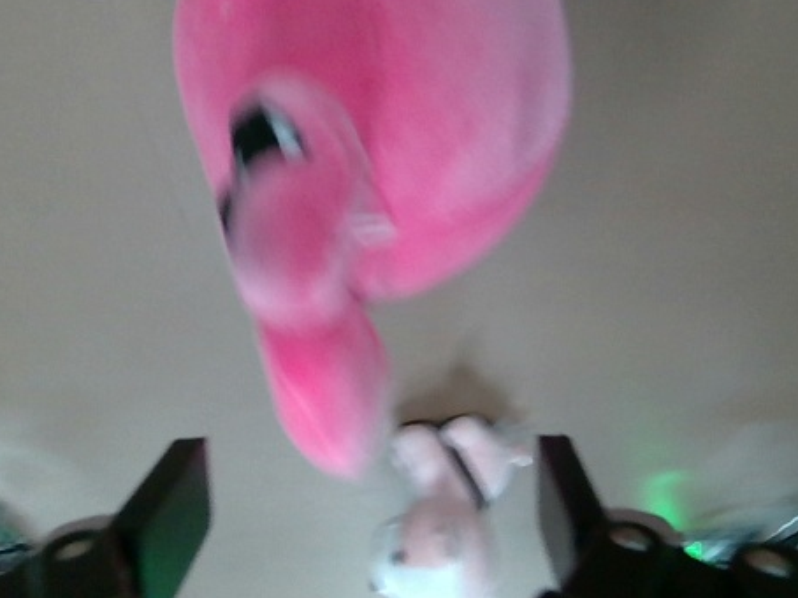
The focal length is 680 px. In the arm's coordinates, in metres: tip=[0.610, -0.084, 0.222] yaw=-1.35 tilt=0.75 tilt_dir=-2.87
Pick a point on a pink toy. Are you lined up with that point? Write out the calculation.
Pink toy: pixel (371, 51)
Where the gripper would land if lowered vertically: (369, 336)
Gap right in the picture: about 0.004 m
Gap up in the picture: about 0.044 m
Picture right, in the arm's axes = (cos(yaw), sin(yaw)) = (cos(-1.35), sin(-1.35)) = (0.219, -0.976)
Picture up, in the arm's axes = (-sin(yaw), cos(yaw)) = (0.976, 0.219)
Move = gap right * picture right + gap up * picture up = 0.004 * (0.219, -0.976) + 0.044 * (0.976, 0.219) = (0.044, 0.006) m
Target = tip + move = (0.610, -0.084) + (0.044, 0.006) = (0.654, -0.078) m
Distance to move = sqrt(0.044^2 + 0.006^2) = 0.044 m
Lined up (within 0.02 m)? 0.044 >= 0.02, so no
